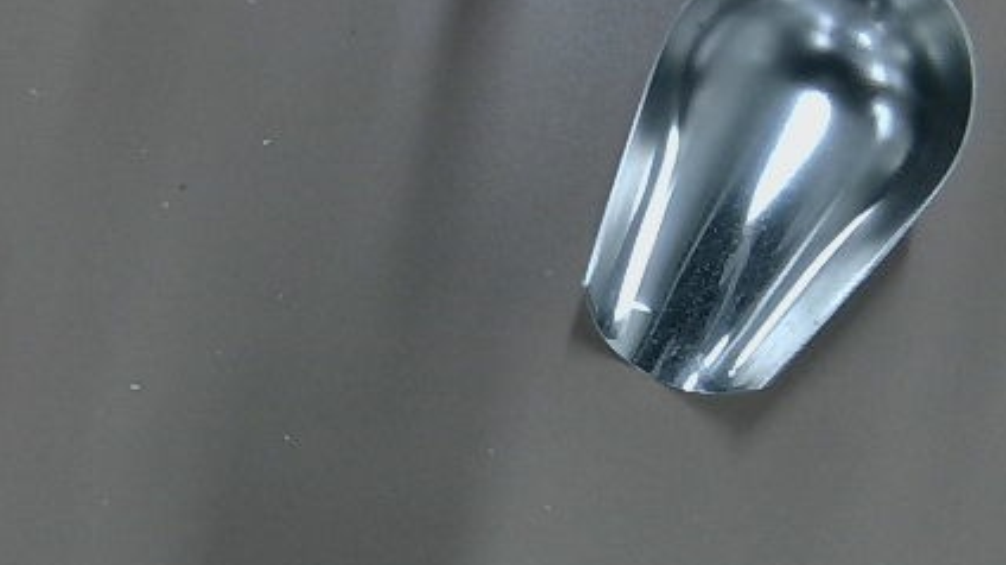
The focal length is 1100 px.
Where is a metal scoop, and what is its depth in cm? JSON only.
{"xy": [805, 110], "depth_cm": 35.4}
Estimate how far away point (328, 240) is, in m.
0.380
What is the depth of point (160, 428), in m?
0.376
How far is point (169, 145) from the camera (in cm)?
38.6
